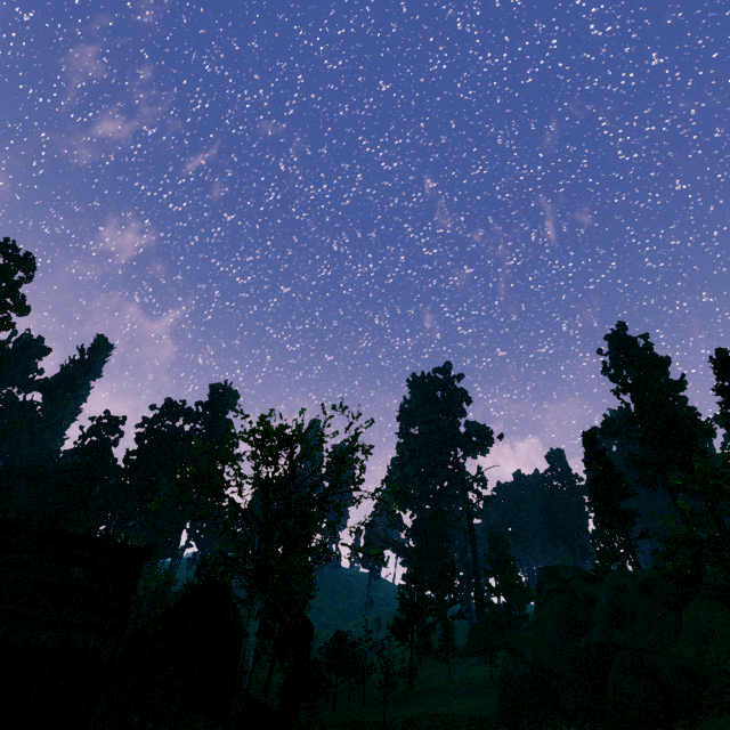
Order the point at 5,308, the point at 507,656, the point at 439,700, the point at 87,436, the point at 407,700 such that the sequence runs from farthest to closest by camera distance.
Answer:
1. the point at 87,436
2. the point at 5,308
3. the point at 407,700
4. the point at 439,700
5. the point at 507,656

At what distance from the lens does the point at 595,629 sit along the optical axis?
2569 cm

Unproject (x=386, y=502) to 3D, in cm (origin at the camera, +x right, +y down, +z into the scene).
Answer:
(136, 884, 2348)

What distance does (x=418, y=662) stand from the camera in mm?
63500

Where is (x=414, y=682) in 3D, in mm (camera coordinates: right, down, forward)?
(7392, 47323, 54375)

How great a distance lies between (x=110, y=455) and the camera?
69938mm

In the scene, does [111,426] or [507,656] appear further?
[111,426]

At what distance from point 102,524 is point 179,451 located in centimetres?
1946

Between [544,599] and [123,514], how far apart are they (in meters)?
78.5

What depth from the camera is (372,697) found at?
48.8 metres

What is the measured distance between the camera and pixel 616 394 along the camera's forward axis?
59688mm

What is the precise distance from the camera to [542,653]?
2581cm

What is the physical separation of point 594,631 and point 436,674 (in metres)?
41.2

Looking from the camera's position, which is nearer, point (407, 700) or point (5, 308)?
point (407, 700)

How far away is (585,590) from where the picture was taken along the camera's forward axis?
116 ft

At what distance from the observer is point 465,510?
75188 millimetres

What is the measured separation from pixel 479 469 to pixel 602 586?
36.6 m

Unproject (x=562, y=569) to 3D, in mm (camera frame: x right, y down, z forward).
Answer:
(22687, 23472, 41844)

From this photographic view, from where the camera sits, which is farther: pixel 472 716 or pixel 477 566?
pixel 477 566

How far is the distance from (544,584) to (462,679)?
13.7 metres

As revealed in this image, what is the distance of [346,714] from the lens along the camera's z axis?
32.7 metres

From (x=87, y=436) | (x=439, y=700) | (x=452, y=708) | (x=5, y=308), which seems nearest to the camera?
(x=452, y=708)

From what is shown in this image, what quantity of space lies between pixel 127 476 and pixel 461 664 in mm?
66254
